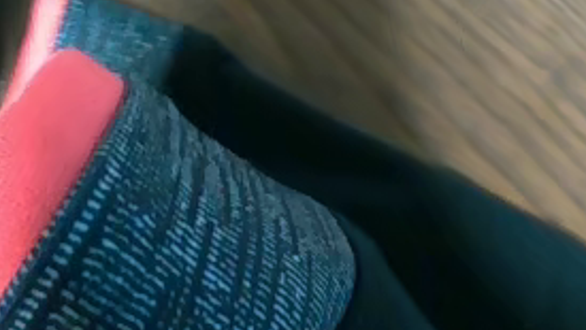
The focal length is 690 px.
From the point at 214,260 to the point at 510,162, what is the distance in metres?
0.221

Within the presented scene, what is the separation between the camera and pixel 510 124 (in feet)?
0.929

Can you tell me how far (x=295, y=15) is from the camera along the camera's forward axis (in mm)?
259

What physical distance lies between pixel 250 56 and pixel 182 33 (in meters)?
0.026

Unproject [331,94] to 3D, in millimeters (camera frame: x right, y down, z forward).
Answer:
(14, -26, 259)

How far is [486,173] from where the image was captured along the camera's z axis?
10.86 inches

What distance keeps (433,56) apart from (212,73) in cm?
9.1

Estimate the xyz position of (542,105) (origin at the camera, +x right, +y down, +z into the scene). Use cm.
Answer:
(10.2, -2.5, 29.0)

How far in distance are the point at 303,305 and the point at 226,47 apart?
173mm

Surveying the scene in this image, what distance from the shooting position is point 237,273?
0.082m

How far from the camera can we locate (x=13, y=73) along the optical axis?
0.714ft

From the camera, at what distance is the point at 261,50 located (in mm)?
252

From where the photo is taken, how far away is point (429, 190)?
0.870 ft

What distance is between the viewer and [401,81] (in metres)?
0.269

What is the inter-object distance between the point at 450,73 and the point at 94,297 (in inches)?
8.96

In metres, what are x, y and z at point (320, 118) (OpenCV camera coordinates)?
(0.010, -0.017, 0.255)

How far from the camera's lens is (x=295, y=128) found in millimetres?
250

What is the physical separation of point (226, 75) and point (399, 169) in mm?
74
